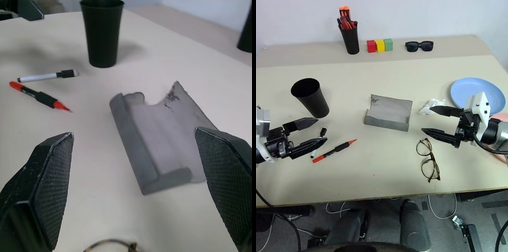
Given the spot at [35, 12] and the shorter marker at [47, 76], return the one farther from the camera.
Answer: the shorter marker at [47, 76]
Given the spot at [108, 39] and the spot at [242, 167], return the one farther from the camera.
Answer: the spot at [108, 39]
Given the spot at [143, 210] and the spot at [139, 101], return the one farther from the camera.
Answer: the spot at [139, 101]
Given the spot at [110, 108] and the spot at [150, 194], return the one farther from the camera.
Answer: the spot at [110, 108]
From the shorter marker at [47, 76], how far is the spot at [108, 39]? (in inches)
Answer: about 5 inches
